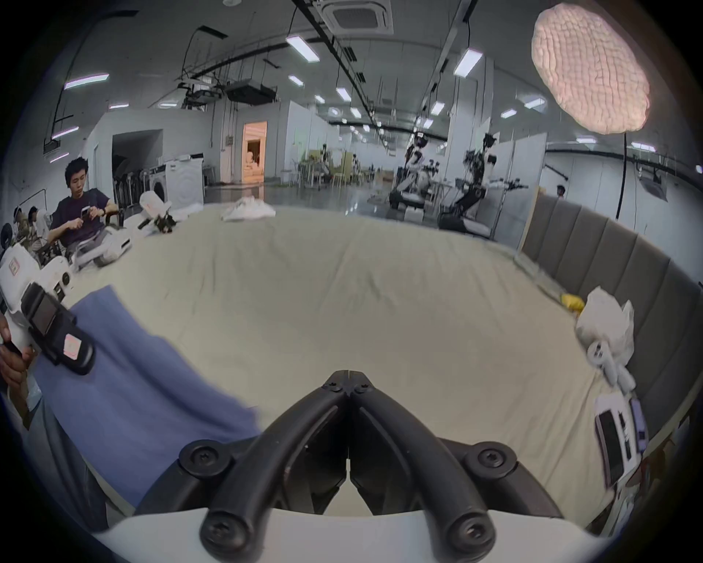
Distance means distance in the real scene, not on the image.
- straight-line distance point (374, 240) to point (467, 134): 229.7 inches
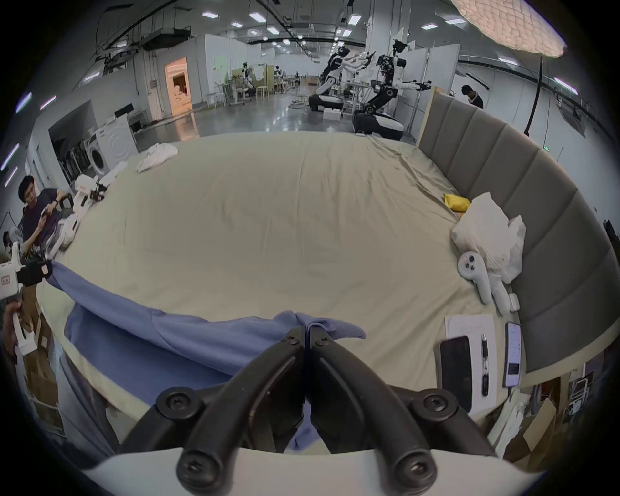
- straight-line distance point (268, 356) to point (412, 325): 11.1 inches
